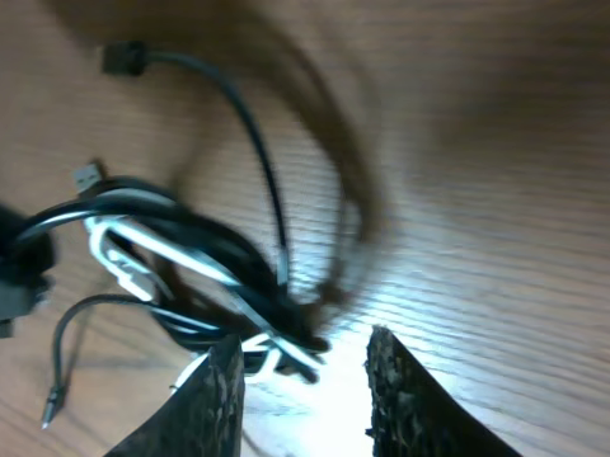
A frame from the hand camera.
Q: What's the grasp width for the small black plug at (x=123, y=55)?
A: 15mm
